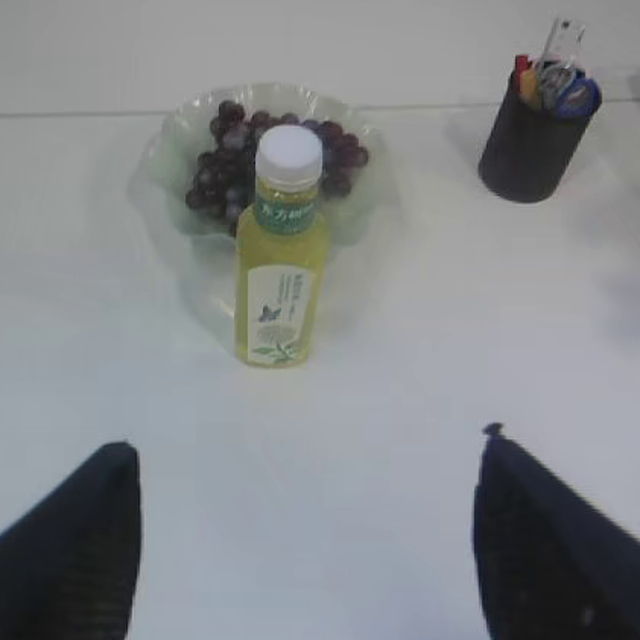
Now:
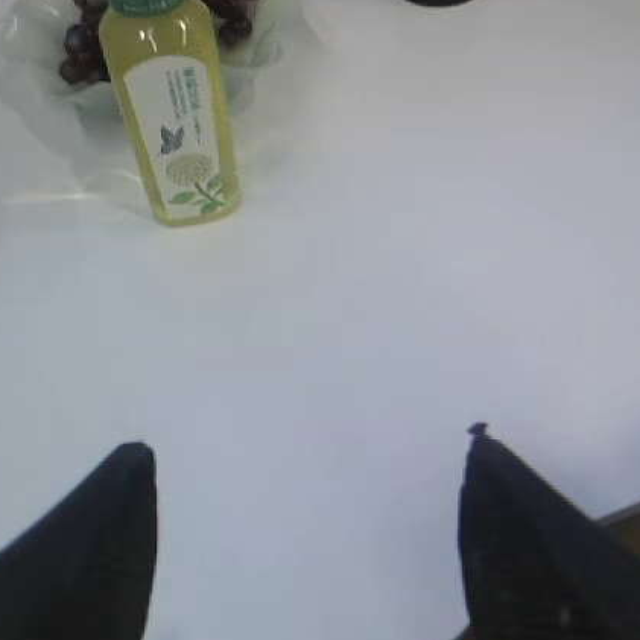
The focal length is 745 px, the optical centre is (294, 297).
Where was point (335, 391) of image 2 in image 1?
[351, 555]
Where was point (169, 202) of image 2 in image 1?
[252, 351]
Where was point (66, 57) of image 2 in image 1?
[194, 186]
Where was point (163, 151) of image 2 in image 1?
[260, 319]
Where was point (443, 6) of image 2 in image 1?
[518, 202]
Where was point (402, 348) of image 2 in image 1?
[413, 530]
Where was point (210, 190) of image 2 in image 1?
[286, 350]
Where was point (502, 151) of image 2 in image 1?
[535, 363]
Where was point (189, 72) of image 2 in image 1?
[299, 276]
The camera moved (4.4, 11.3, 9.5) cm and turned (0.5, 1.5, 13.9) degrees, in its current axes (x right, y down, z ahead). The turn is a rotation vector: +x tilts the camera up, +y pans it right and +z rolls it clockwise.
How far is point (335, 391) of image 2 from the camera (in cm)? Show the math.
Match in image 1: (351, 555)
Lens distortion: small
Without the rotation = (351, 555) rotated by (-0.5, -1.5, -13.9) degrees = (393, 543)
Disparity in y = 543 - 391 = 152 px
Pixels from centre = 543 - 297 = 246 px
Depth = (focal length * move down - pixels from centre * move ahead) / disparity = (745 * 11.3 - 246 * 9.5) / 152 = (8418.5 - 2337) / 152 = 6081.5 / 152 = 40.0 cm
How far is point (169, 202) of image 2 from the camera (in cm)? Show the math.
Match in image 1: (252, 351)
Lens distortion: small
Without the rotation = (252, 351) rotated by (-0.5, -1.5, -13.9) degrees = (248, 368)
Disparity in y = 368 - 202 = 166 px
Pixels from centre = 368 - 297 = 71 px
Depth = (focal length * move down - pixels from centre * move ahead) / disparity = (745 * 11.3 - 71 * 9.5) / 166 = (8418.5 - 674.5) / 166 = 7744 / 166 = 46.7 cm
